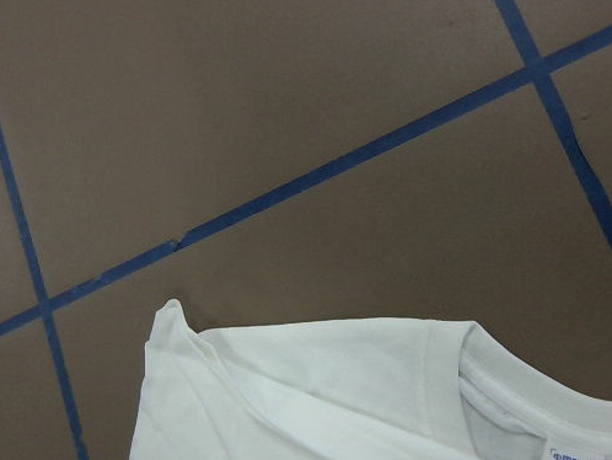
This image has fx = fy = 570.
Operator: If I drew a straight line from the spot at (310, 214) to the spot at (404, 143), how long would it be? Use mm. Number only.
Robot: 76
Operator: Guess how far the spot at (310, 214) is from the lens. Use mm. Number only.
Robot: 370
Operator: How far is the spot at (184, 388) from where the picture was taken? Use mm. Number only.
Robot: 384
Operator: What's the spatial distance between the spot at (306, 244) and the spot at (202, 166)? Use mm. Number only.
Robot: 97
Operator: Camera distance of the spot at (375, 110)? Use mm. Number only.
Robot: 360
